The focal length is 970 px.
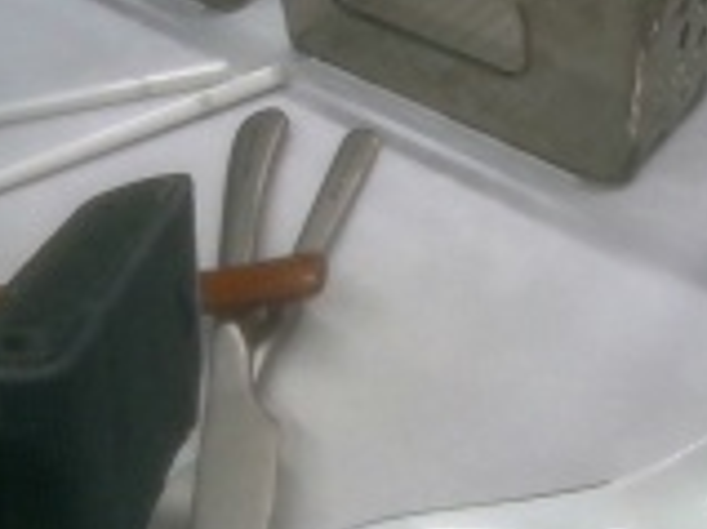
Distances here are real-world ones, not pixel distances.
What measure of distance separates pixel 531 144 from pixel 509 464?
11.5 centimetres

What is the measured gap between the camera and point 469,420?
0.843ft

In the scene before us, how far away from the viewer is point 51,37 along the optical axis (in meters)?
0.40

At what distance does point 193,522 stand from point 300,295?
0.215 ft

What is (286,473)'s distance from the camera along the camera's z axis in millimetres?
253

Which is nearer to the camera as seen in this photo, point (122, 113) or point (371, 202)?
point (371, 202)

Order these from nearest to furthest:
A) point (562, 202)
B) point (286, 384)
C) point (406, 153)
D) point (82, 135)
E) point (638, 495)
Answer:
point (638, 495) < point (286, 384) < point (562, 202) < point (406, 153) < point (82, 135)

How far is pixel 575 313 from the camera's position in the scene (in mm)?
276

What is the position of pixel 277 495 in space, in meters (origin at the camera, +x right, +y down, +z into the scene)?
(-0.018, 0.057, 0.249)

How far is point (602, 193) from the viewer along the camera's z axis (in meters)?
0.31

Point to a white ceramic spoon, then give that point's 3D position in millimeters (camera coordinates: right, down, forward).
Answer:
(660,517), at (69, 57, 221)

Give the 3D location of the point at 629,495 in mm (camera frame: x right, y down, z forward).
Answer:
(63, 53, 224)

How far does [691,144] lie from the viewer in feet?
1.04

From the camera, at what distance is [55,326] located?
71 mm

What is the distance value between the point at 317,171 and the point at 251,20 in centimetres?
10.2

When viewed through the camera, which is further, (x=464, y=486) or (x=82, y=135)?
(x=82, y=135)

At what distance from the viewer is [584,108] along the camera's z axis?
0.29 metres

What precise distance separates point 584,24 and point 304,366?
12.5 centimetres
